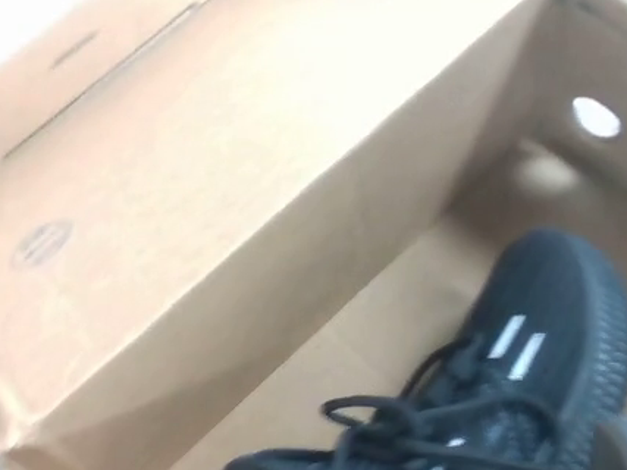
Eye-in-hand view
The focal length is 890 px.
[request] depth of the spot at (129, 447)
[centimeters]
[reply] 38.9 centimeters
[request] how much behind the spot at (194, 394) is the spot at (82, 78)
[centimeters]
[reply] 10.1 centimeters
[request] Who is nearer to the camera, the spot at (599, 191) or the spot at (398, 110)?
[reply] The spot at (398, 110)
[request] how about the spot at (429, 49), is it farther than 20 centimeters from the camera
[reply] Yes
[request] What is the depth value of the spot at (6, 259)? [centimeters]
[reply] 41.5 centimeters
[request] How much is the distance from the spot at (6, 259) to the spot at (429, 49)? [centimeters]
[reply] 21.3 centimeters
[request] How far apart are the spot at (398, 110) and the spot at (194, 394) in real space, point to point? [centimeters]
[reply] 15.6 centimeters
